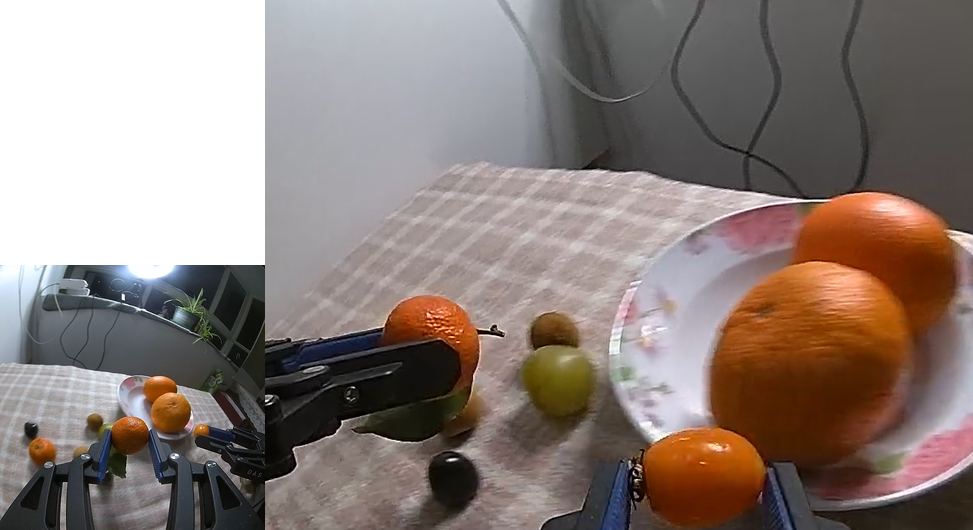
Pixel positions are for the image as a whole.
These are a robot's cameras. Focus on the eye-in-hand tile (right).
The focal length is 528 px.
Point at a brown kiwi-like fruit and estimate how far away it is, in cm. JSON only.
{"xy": [553, 328], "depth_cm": 25.6}
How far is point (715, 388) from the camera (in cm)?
17.6
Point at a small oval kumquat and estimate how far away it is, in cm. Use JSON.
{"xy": [704, 476], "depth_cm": 11.4}
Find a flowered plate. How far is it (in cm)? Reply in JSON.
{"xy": [688, 290], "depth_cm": 25.6}
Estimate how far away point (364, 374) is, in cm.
13.1
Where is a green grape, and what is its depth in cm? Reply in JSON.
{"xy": [558, 380], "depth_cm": 22.9}
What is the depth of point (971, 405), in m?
0.181
